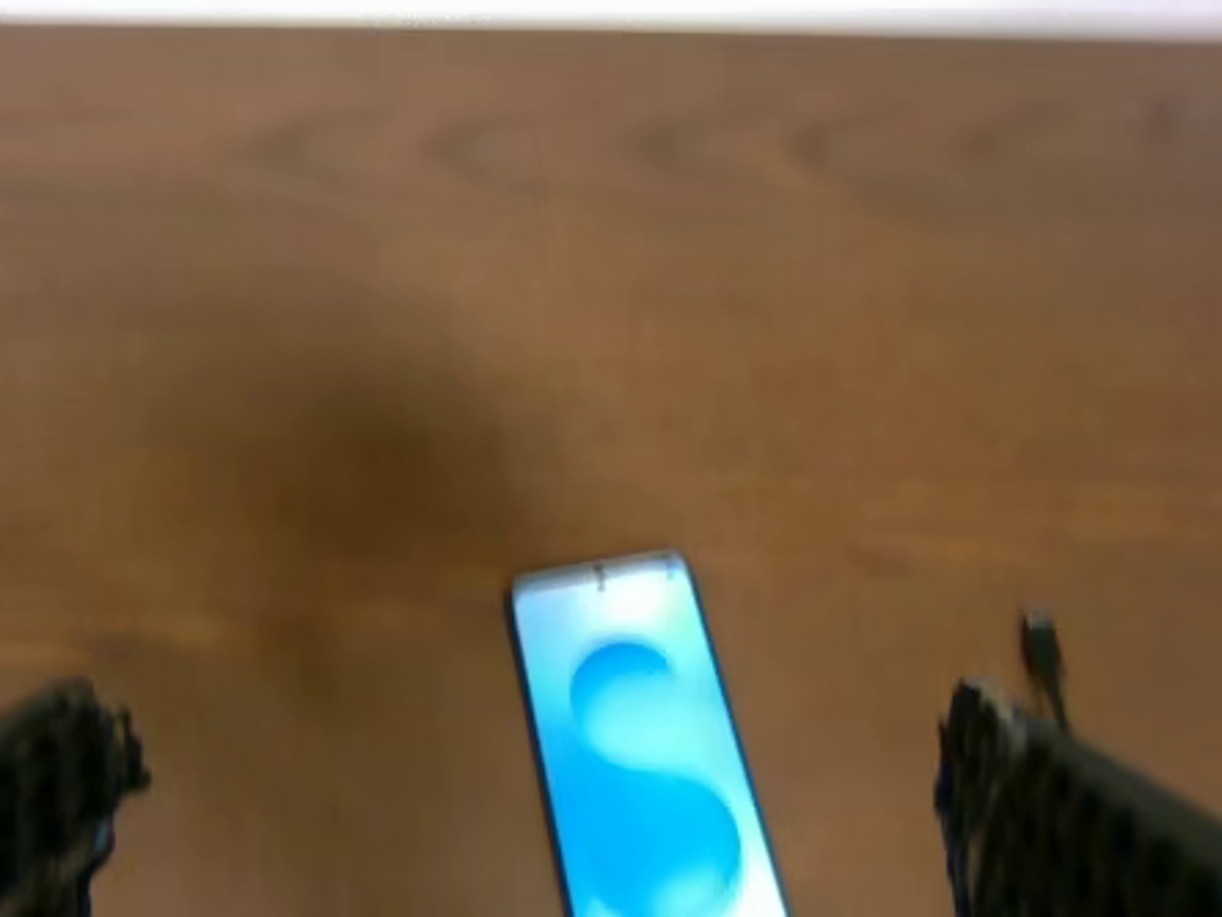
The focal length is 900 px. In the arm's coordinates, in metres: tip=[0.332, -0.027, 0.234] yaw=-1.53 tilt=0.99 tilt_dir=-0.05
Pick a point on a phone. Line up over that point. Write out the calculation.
Phone: at (653, 810)
Going straight down, the gripper lands at: (443, 877)
Offset right in the image ≈ 0.072 m
Offset up in the image ≈ 0.022 m
Image right, in the arm's axes = (cos(yaw), sin(yaw)) = (cos(-1.53), sin(-1.53)) = (0.041, -0.999)
Image up, in the arm's axes = (-sin(yaw), cos(yaw)) = (0.999, 0.041)
Move = offset right × image right + offset up × image up = 0.072 × (0.041, -0.999) + 0.022 × (0.999, 0.041) = (0.025, -0.071) m
New position = tip + move = (0.332, -0.027) + (0.025, -0.071) = (0.357, -0.098) m
Length of the move = √(0.025² + (-0.071)²) = 0.075 m
Lined up to begin with (within 0.02 m)? 0.075 ≥ 0.02, so no
